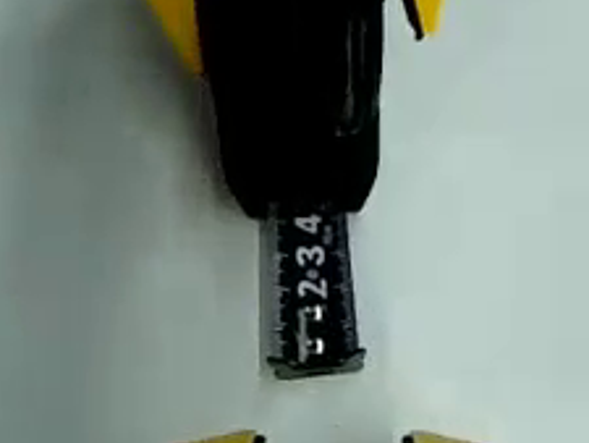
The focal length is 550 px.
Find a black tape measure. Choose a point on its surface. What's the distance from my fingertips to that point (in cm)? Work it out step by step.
Where the fingertips would meet: pixel (355, 430), depth ≈ 12.5 cm
Black tape measure: pixel (315, 321), depth ≈ 14.4 cm
Forward = object depth − fingertip depth = 14.4 − 12.5 = 1.9 cm
Right of the fingertips ≈ -1.0 cm
Down from the fingertips ≈ -2.4 cm
Total distance = √(forward² + right² + down²) = √(1.9² + (-1.0)² + (-2.4)²) = 3.2 cm
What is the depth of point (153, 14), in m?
0.212
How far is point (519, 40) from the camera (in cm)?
20.6
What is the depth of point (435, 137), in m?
0.184
